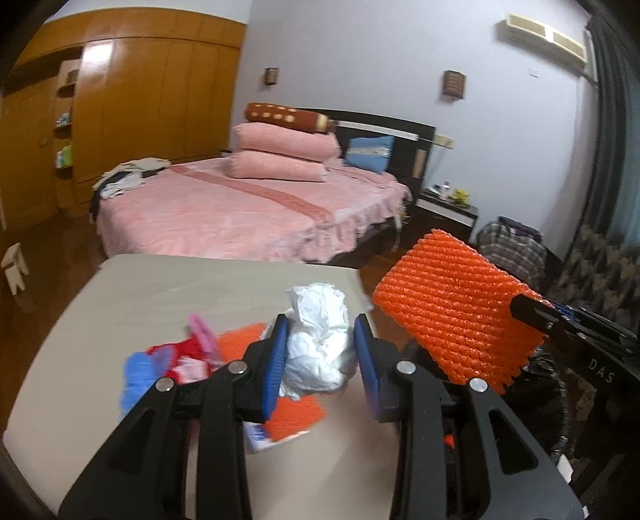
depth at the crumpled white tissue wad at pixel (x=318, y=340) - 0.112 m
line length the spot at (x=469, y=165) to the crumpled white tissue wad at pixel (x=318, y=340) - 2.172 m
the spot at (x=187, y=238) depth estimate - 0.646 m
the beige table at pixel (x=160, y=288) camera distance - 0.385 m
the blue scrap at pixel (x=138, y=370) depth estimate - 0.180 m
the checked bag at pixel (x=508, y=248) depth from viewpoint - 1.474 m
